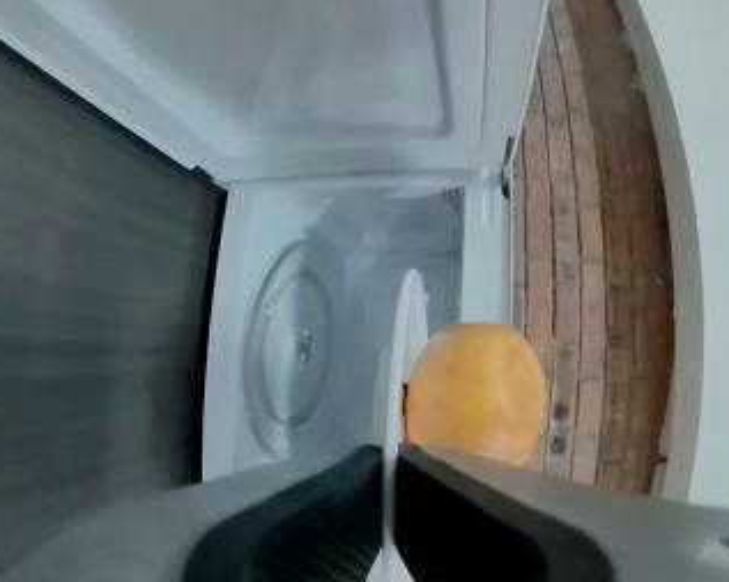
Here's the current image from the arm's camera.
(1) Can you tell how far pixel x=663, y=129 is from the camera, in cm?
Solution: 55.6 centimetres
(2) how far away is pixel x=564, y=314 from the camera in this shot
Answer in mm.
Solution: 654 millimetres
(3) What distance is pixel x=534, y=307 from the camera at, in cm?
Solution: 67.4 centimetres
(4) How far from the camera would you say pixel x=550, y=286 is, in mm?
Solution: 669 millimetres
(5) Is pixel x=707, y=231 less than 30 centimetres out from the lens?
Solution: no
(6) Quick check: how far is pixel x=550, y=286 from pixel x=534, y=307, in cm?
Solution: 5.7 centimetres
